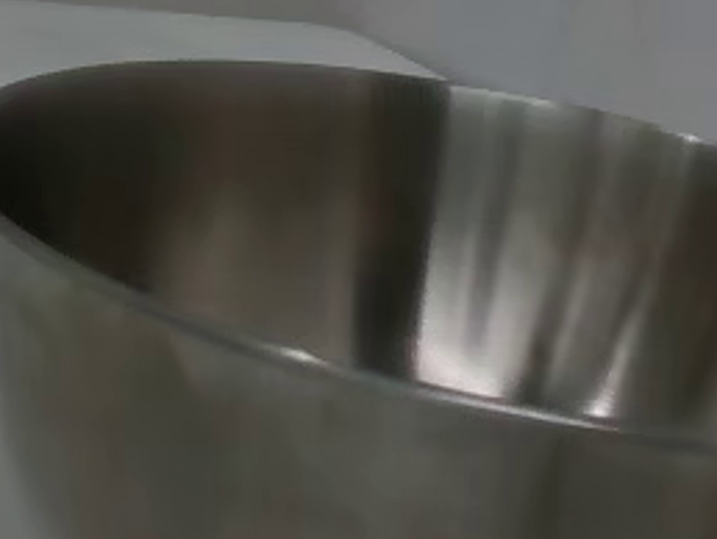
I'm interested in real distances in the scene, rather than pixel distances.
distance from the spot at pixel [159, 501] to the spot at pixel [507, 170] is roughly 0.198m
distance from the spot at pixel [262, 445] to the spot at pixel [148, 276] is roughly 0.156m
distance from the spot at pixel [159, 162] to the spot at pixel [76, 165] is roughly 0.030m
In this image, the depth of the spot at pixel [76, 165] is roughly 0.384m.
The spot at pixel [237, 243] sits 0.426m from the camera.
